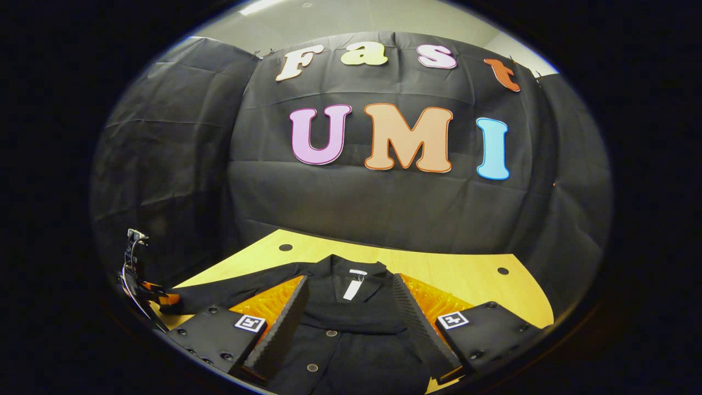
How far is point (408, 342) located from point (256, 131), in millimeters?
1124 mm.
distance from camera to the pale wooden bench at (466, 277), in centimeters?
46.2 cm.
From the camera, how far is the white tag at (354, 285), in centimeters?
44.9 cm.
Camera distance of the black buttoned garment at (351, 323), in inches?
11.8 in.
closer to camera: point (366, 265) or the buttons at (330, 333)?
The buttons at (330, 333).
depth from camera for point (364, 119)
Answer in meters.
0.640 m.
